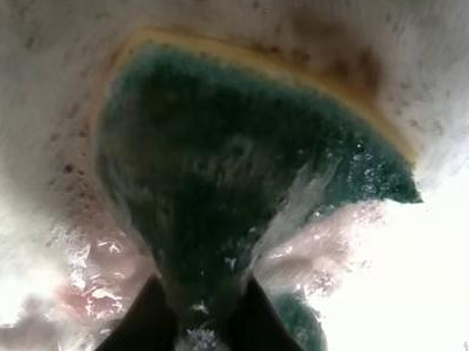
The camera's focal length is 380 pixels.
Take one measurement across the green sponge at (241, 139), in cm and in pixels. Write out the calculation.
True size: about 5.4 cm
Opposite edges: (115, 216), (335, 82)
Size in the image = sqrt((335 - 115)^2 + (216 - 82)^2) = 258 px
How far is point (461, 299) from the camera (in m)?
0.104
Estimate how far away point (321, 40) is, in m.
0.072
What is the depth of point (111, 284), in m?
0.094
